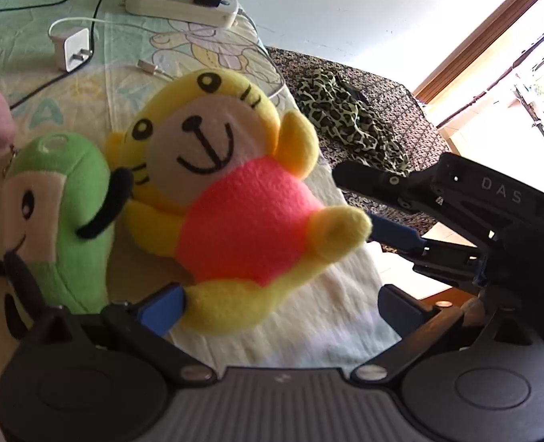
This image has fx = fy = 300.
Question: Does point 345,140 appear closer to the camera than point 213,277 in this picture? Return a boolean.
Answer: False

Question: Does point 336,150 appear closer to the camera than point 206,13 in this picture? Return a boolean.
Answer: False

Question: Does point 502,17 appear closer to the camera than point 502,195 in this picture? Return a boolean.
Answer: False

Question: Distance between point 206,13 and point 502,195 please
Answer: About 40.2 cm

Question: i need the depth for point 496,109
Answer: About 158.4 cm

